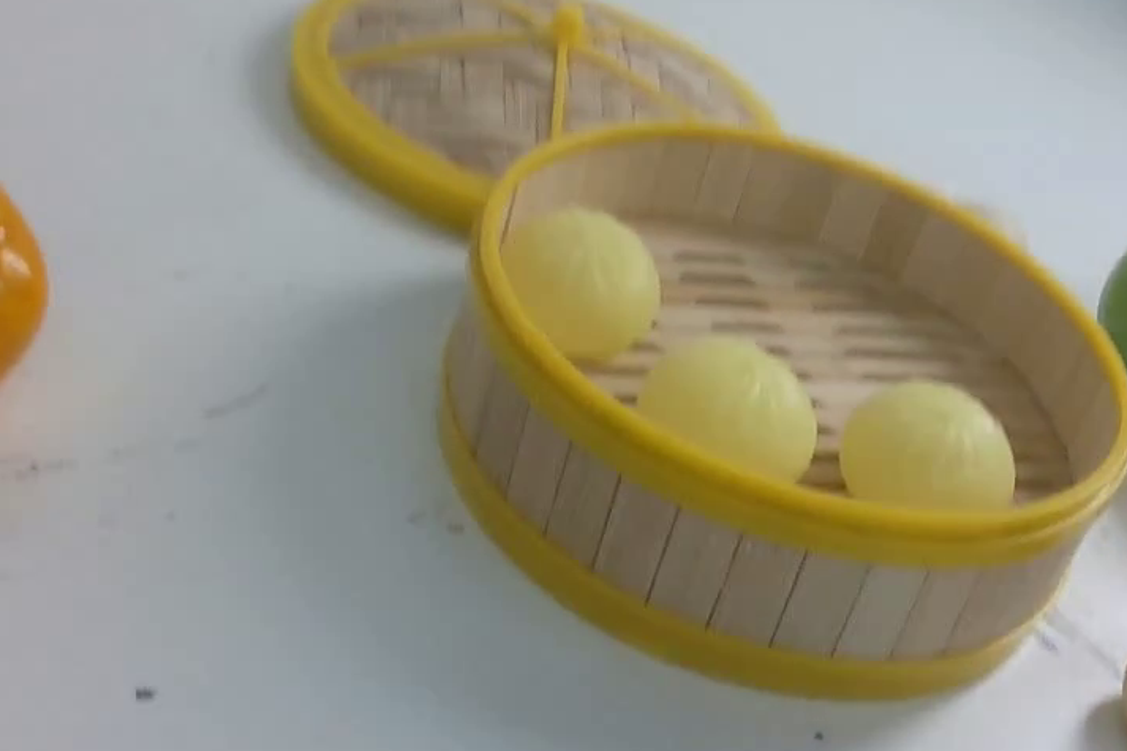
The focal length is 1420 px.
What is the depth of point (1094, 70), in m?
0.92
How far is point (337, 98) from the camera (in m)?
0.56
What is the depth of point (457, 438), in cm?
43.8
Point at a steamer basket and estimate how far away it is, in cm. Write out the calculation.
Location: (802, 590)
Edge pixels: (472, 283), (1076, 547)
Size in pixels = √((1076 - 472)² + (547 - 283)²) = 659 px
Actual size ≈ 19.4 cm
Distance from the camera = focal length × actual size / size in pixels = 1420 × 19.4 / 659 = 41.8 cm
